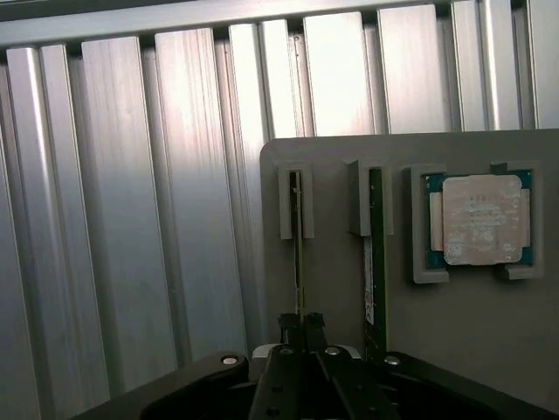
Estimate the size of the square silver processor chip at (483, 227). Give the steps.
True size ≈ 4.3 cm
Opposite edges: (482, 175), (484, 264)
Size in the image = √((484 - 482)² + (264 - 175)²) = 89 px
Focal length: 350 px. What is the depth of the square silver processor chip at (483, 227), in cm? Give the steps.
Distance from the camera = focal length × true size / size in the image = 350 × 4.3 / 89 = 16.9 cm
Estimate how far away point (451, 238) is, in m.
0.165
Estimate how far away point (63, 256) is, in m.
0.188
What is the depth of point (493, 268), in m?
0.178
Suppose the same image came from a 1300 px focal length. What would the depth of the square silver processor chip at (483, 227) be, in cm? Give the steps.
Distance from the camera = focal length × true size / size in the image = 1300 × 4.3 / 89 = 62.8 cm
